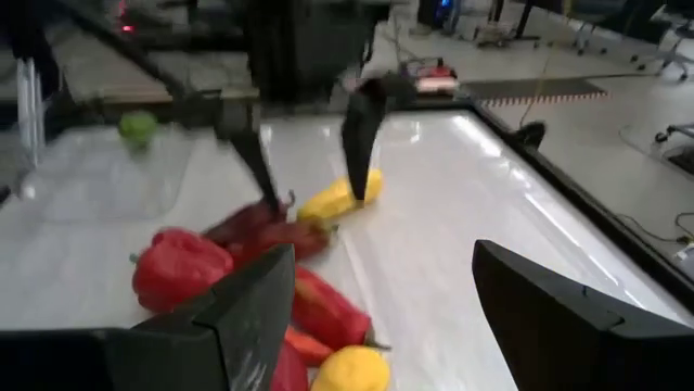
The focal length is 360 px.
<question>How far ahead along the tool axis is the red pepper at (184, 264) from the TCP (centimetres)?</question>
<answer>16.8 cm</answer>
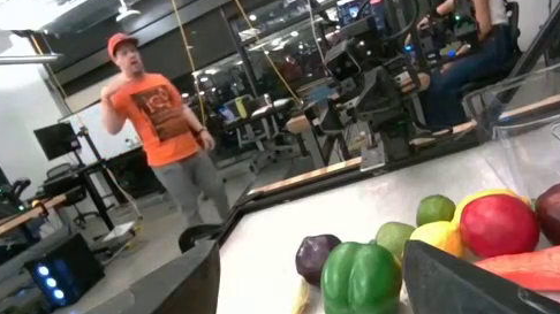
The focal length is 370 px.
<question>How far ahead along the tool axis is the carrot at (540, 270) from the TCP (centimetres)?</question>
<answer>17.0 cm</answer>
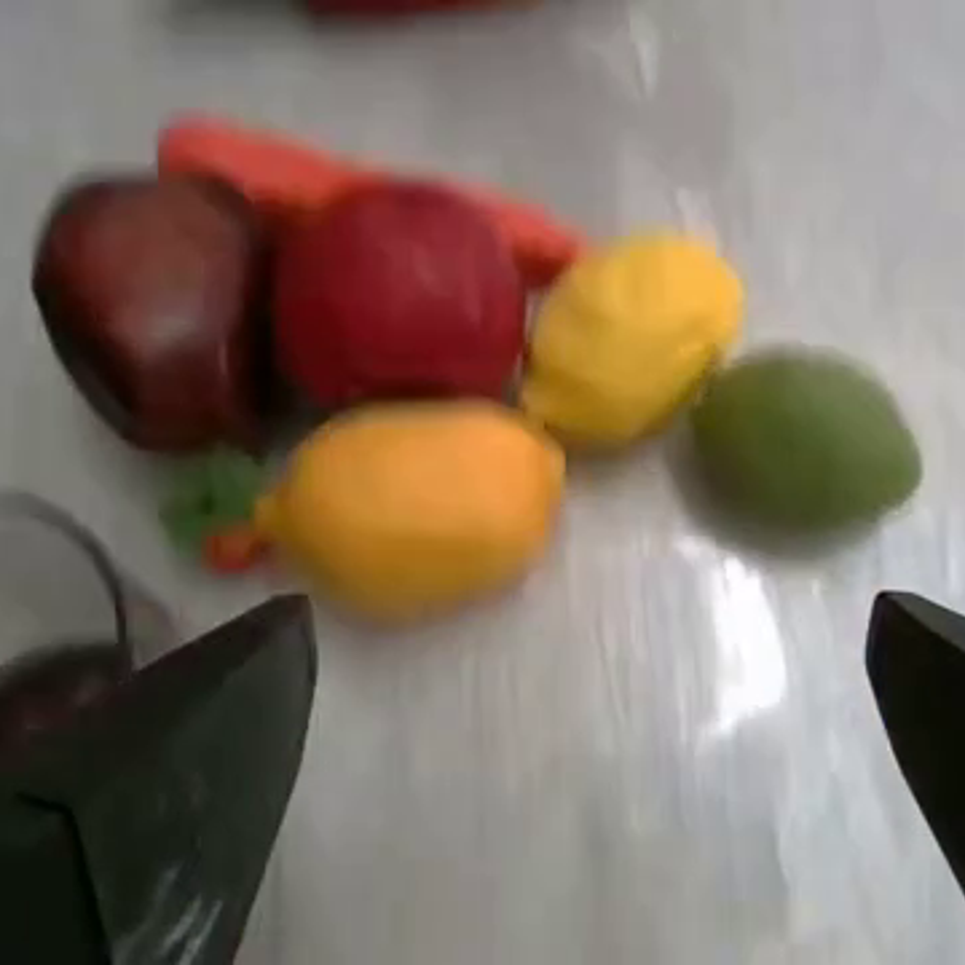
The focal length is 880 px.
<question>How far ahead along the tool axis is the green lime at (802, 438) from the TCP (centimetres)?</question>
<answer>12.1 cm</answer>
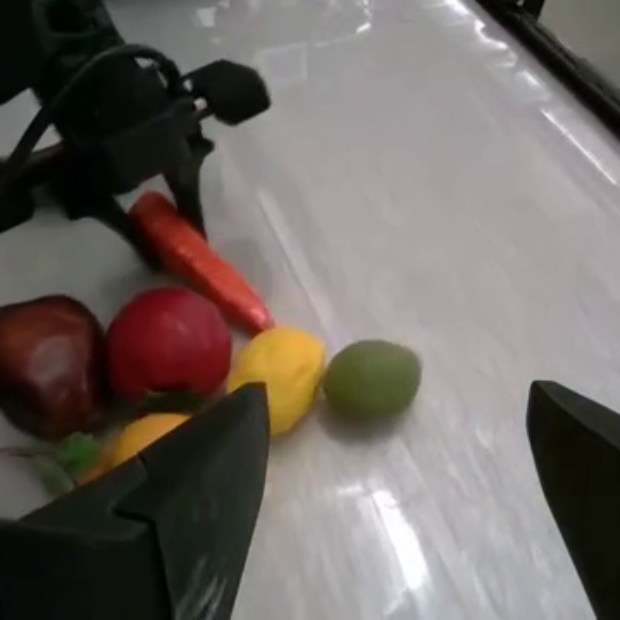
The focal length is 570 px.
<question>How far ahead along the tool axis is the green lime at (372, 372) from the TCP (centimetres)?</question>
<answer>19.2 cm</answer>
